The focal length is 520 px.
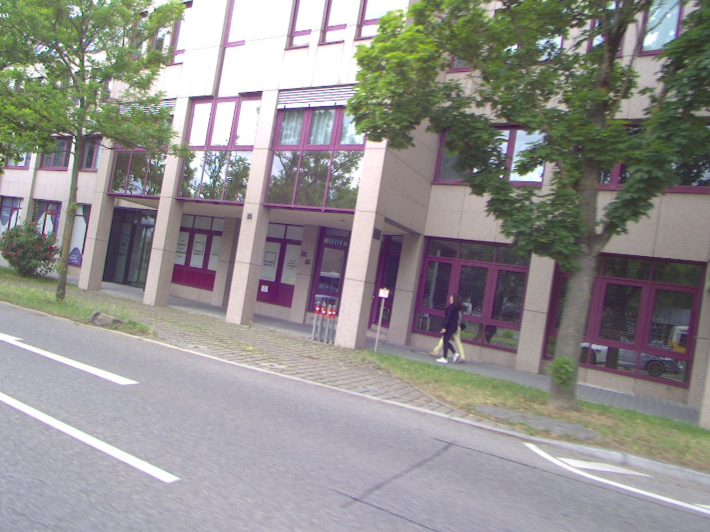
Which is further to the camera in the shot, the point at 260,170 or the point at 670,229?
the point at 260,170

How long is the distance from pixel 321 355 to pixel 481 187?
4525 millimetres

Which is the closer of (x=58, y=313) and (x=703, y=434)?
(x=703, y=434)

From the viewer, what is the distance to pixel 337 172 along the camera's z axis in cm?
1387

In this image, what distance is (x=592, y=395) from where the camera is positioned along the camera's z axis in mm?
11295

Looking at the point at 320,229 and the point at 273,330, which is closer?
the point at 273,330

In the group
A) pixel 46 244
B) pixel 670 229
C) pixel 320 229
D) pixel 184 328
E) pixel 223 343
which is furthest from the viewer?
pixel 46 244

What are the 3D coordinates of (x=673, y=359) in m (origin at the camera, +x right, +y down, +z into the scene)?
(7.50, 2.15, 12.91)

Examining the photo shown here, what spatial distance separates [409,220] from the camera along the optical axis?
14852 millimetres

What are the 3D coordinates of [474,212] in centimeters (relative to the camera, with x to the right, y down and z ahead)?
(340, -148, 1529)

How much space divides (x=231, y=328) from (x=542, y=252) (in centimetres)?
806

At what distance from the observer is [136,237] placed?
2375cm

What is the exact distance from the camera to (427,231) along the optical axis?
15.9 meters

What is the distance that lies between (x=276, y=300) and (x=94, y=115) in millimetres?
9387

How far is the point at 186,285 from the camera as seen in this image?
2087 centimetres

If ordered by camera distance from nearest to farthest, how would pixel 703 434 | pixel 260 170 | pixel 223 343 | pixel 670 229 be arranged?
1. pixel 703 434
2. pixel 223 343
3. pixel 670 229
4. pixel 260 170

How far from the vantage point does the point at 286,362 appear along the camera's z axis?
9.06 m

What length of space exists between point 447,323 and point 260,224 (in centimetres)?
592

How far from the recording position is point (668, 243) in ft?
42.6

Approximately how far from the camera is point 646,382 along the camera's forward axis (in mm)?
13094

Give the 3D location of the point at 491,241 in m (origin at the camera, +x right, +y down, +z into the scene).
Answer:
(3.84, -0.65, 15.06)

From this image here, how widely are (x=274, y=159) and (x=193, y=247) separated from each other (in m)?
7.82

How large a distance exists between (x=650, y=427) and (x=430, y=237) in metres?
9.06
